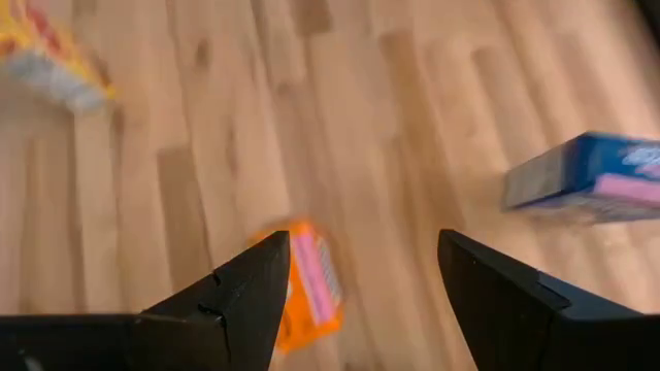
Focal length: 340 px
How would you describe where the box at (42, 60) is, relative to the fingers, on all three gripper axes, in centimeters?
left by 27cm, then up by 6cm, then forward by 22cm
